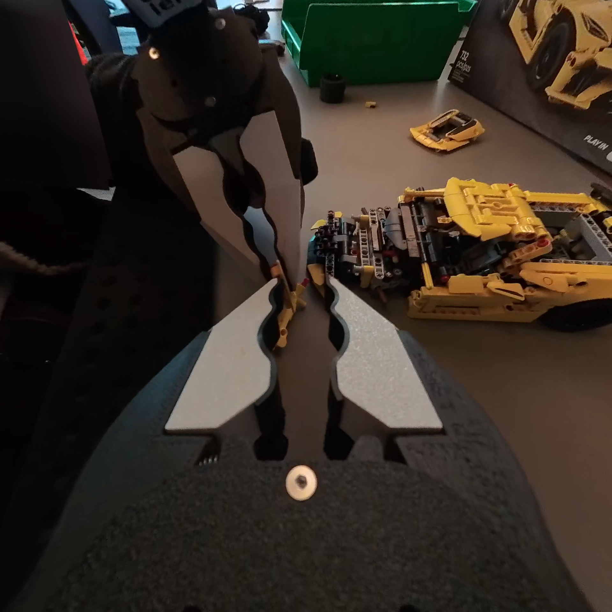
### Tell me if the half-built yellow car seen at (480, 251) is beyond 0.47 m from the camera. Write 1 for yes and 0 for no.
0

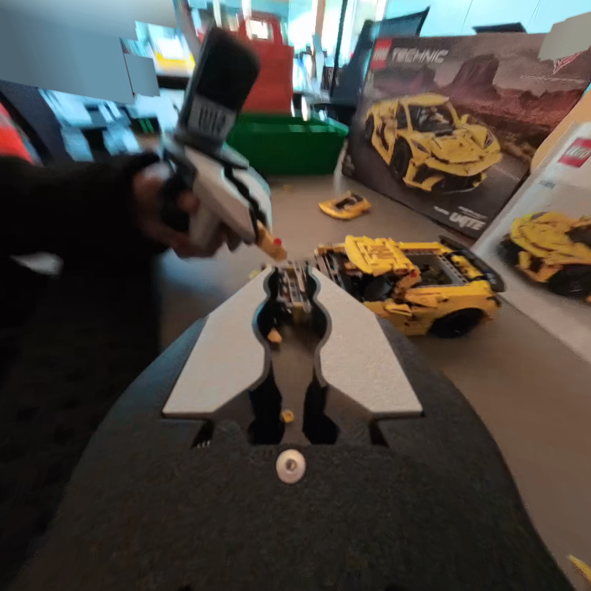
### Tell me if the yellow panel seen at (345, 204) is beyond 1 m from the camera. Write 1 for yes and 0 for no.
0

